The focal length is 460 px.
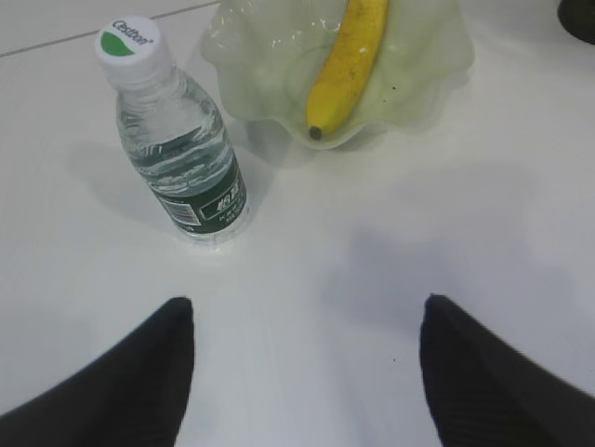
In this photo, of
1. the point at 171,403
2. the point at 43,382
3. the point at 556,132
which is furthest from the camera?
the point at 556,132

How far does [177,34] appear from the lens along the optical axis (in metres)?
0.466

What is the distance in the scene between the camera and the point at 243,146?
39.2 centimetres

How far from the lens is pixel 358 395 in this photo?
0.292m

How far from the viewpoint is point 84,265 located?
0.347 meters

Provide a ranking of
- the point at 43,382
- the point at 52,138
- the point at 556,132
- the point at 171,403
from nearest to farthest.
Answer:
the point at 171,403
the point at 43,382
the point at 556,132
the point at 52,138

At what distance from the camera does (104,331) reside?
322 mm

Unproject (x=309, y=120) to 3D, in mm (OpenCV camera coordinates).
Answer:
(8, -68, 354)

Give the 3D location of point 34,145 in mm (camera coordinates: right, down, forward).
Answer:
(-232, -55, 406)

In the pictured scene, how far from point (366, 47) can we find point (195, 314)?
261 millimetres

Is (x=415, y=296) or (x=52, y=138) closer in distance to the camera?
(x=415, y=296)

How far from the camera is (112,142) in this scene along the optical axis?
0.402 meters

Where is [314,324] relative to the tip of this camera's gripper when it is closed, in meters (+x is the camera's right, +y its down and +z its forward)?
(0.009, 0.048, 0.195)

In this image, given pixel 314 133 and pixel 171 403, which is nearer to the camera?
pixel 171 403

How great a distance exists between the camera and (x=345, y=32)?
1.314ft

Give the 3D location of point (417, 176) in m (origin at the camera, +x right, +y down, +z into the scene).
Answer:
(0.096, -0.026, 0.369)

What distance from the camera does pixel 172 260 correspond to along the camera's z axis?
0.345 m

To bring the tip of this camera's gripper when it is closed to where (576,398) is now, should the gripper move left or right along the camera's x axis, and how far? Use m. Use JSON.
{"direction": "right", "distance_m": 0.042}

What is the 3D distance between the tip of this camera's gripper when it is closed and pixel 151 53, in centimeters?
14.5

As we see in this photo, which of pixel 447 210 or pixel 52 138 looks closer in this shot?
pixel 447 210

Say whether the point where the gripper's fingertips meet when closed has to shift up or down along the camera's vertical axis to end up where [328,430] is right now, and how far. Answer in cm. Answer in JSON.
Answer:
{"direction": "down", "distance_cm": 10.5}

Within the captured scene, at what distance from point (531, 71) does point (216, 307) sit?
1.126 feet

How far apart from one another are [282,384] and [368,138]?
0.683 feet

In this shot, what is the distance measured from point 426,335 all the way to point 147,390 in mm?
66

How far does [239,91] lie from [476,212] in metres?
0.210

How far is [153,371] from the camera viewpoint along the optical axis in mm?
92

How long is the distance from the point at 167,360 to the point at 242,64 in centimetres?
34.4
